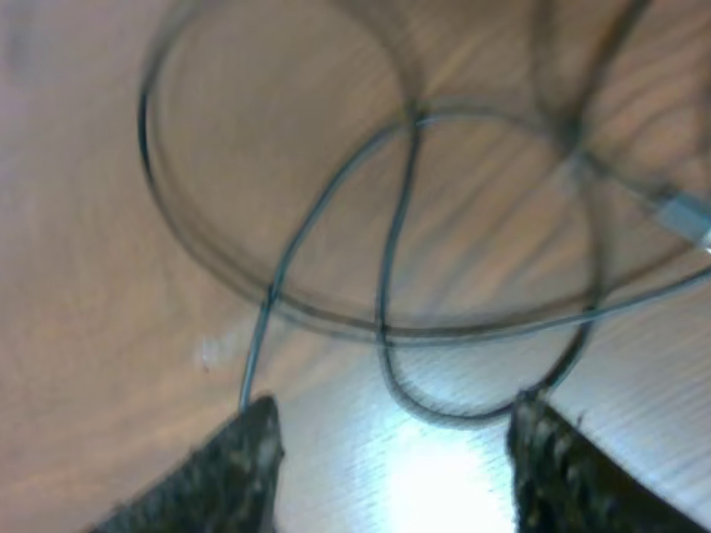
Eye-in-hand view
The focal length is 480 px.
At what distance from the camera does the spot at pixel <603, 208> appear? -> Around 22.4 cm.
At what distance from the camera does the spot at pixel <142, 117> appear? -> Around 28.3 cm.
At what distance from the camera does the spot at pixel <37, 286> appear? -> Around 32.4 cm.
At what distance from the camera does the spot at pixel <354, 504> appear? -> Around 28.6 cm.
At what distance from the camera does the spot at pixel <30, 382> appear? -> Around 33.9 cm.
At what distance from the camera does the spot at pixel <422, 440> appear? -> Around 26.8 cm.
